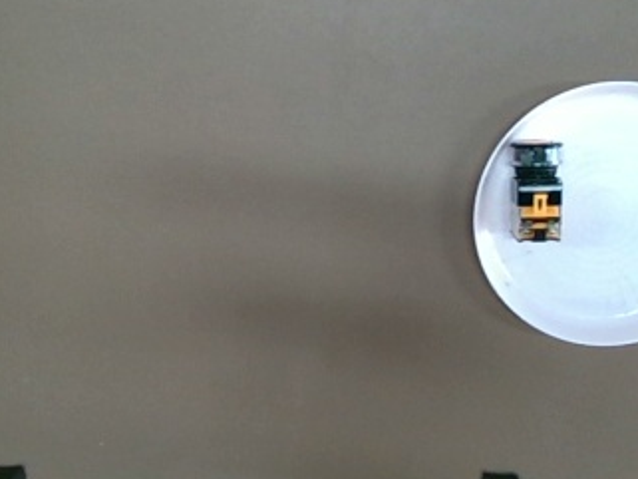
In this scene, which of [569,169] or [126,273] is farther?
[126,273]

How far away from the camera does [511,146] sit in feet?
1.734

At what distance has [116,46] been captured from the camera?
0.543 metres

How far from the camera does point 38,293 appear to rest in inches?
23.25

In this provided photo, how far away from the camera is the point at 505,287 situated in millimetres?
549

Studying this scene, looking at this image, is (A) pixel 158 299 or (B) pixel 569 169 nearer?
(B) pixel 569 169

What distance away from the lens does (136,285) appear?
1.912 feet

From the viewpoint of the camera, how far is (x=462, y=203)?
55.1cm

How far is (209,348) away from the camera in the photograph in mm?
590

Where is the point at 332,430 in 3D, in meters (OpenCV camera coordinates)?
(0.010, 0.147, 0.599)

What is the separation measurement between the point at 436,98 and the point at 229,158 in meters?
0.153

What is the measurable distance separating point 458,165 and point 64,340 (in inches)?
12.90

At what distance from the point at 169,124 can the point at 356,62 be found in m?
0.141

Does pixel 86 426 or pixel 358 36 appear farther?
pixel 86 426

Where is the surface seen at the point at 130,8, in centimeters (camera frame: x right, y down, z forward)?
(-13.4, -16.3, 53.6)

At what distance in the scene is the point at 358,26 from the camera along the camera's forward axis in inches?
20.78

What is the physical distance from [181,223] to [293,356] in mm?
131
